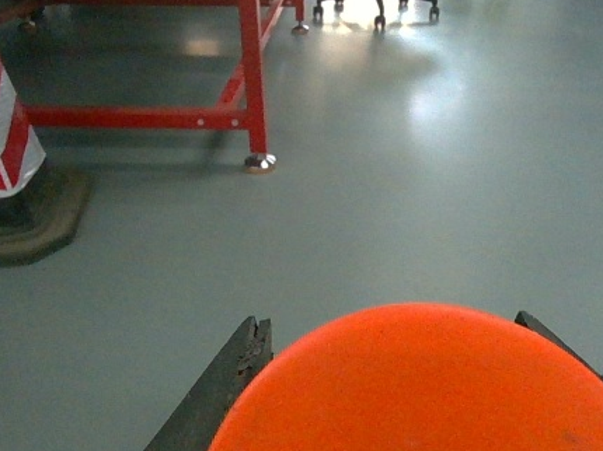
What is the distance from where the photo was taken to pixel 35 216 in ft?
4.001

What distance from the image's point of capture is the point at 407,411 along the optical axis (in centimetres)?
6.3

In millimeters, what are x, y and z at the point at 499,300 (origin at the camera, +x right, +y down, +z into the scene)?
(361, 136, 1008)

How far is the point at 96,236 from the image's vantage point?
1.222m

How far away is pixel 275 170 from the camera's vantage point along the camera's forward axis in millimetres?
1463

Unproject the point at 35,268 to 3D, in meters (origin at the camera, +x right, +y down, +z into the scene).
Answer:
(-0.516, 0.082, 1.131)

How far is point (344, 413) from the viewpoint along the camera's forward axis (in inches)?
2.51

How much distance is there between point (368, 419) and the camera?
0.207 feet

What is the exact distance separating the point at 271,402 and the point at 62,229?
48.49 inches

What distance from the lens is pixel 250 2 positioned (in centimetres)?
122.7

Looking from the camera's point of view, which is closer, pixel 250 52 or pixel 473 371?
pixel 473 371

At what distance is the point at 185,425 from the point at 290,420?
0.055 ft

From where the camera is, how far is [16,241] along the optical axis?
1.166 meters

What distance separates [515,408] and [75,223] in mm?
1279

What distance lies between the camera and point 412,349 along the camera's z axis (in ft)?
0.218

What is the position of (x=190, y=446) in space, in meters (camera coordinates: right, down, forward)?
(-0.014, 0.028, 0.072)
